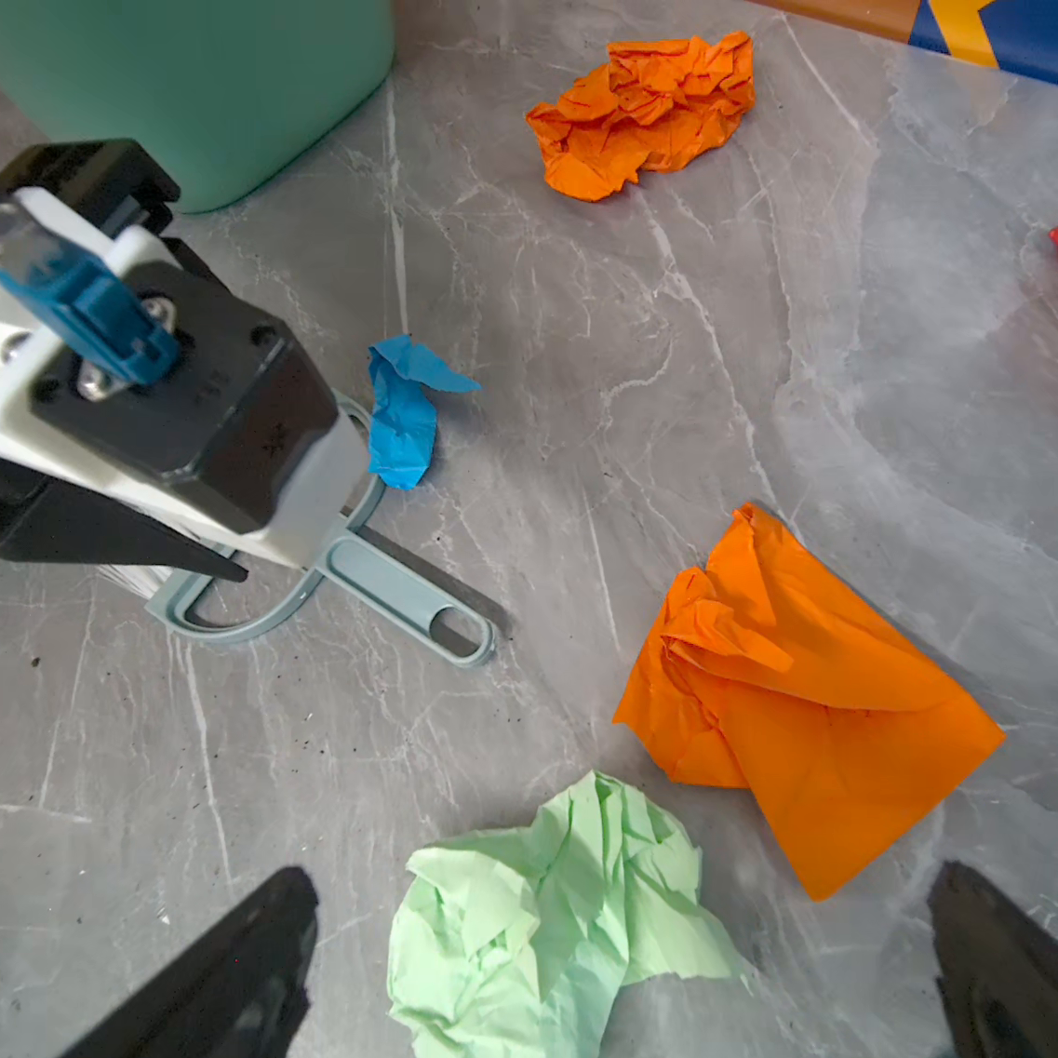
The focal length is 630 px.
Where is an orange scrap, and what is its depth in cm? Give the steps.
Location: (658, 106)
Edge pixels: (539, 146), (752, 66)
Size in the image = sqrt((752 - 539)**2 + (146 - 66)**2) = 228 px
Real size ~ 11.8 cm
Depth = focal length * real size / size in the image = 630 * 11.8 / 228 = 32.6 cm
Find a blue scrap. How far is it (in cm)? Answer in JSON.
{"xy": [404, 366], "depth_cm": 26.1}
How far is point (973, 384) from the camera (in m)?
0.259
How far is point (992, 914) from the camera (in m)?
0.080
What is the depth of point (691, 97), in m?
0.318
